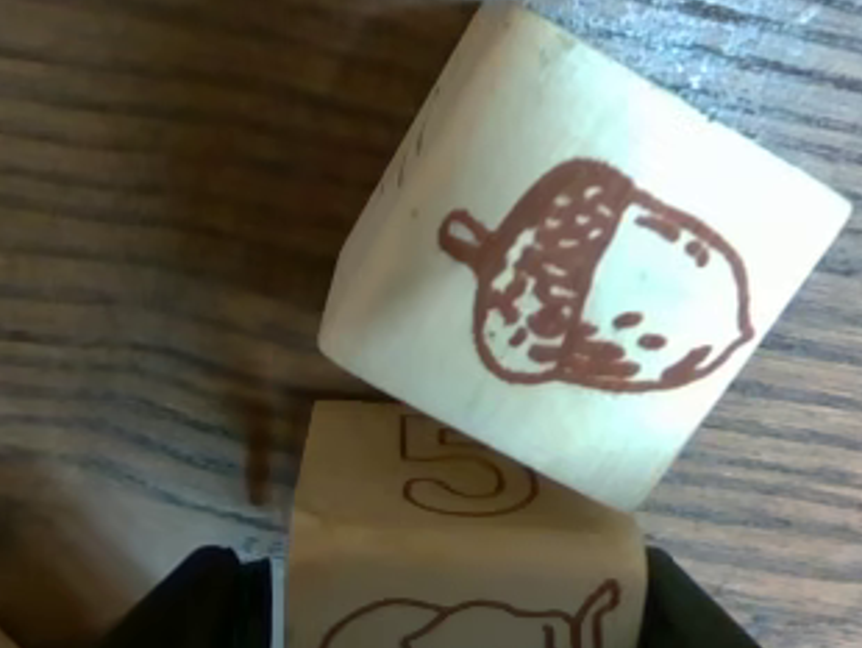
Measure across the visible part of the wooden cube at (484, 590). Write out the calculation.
Physical size ≈ 3.1 cm
Endpoints: (287, 590), (643, 590)
Apparent size = 643 − 287 = 356 px
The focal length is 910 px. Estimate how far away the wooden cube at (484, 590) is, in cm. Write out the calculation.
Depth = focal length × physical size / apparent size = 910 × 3.1 / 356 = 7.9 cm
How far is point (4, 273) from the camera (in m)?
0.102
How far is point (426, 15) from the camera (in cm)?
9.4
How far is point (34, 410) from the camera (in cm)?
10.6
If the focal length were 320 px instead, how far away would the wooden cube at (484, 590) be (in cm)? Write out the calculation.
Depth = focal length × physical size / apparent size = 320 × 3.1 / 356 = 2.8 cm
